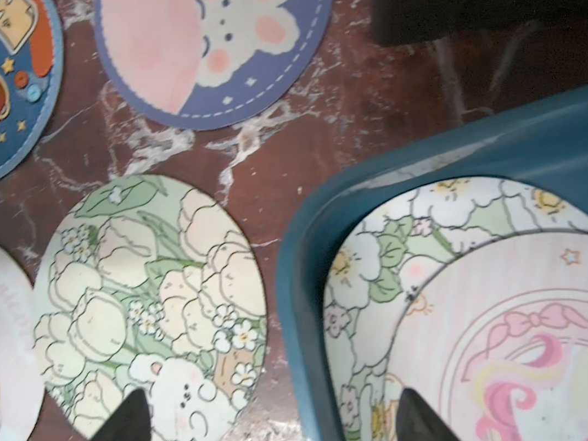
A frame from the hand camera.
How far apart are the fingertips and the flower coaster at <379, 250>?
about 5.5 inches

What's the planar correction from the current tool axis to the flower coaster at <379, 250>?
right: 2.5 inches; down: 1.4 inches

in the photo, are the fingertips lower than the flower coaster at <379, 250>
yes

